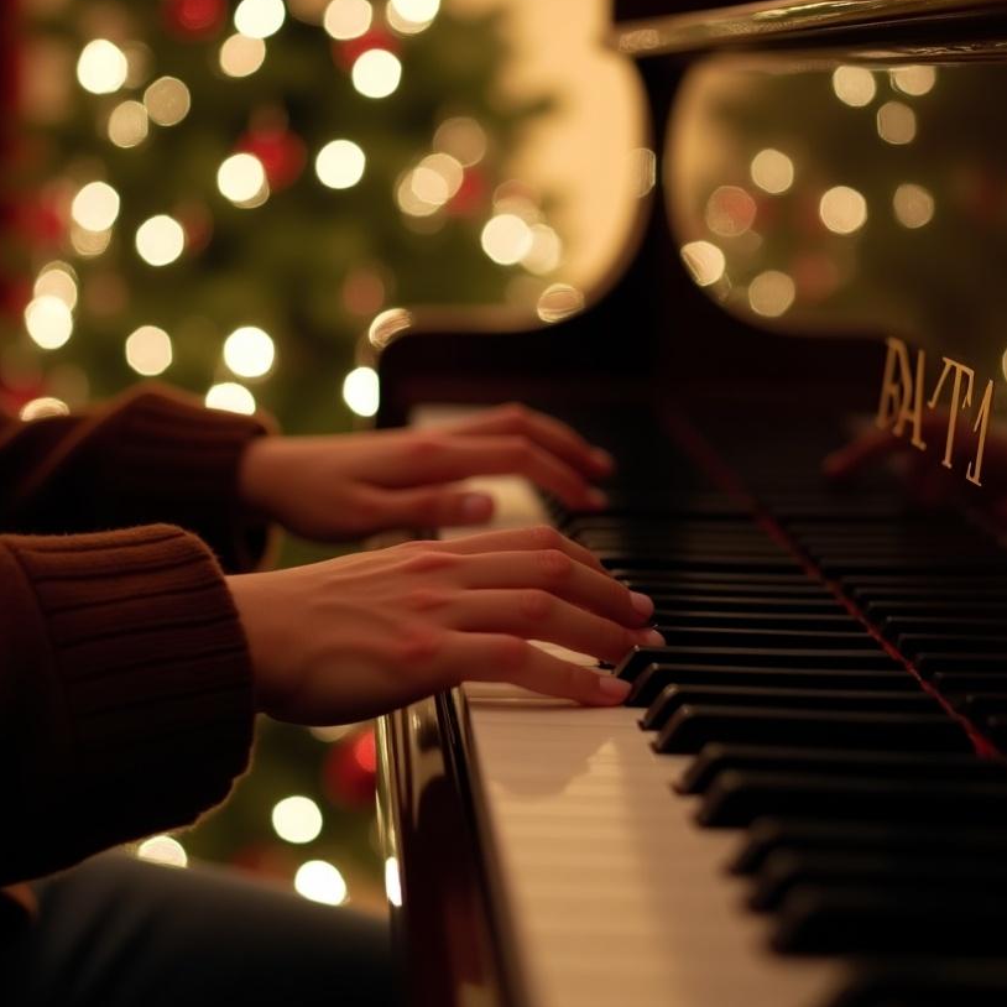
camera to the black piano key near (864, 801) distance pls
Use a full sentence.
Relative to the camera, the black piano key near (864, 801) sits at a depth of 70.5 cm.
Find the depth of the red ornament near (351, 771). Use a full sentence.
In this image, the depth of the red ornament near (351, 771) is roughly 191.3 cm.
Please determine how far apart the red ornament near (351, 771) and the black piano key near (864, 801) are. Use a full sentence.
The vector from the red ornament near (351, 771) to the black piano key near (864, 801) has a length of 123.0 cm.
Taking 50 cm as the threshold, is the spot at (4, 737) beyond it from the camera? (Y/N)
Y
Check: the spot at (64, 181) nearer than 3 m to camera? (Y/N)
Y
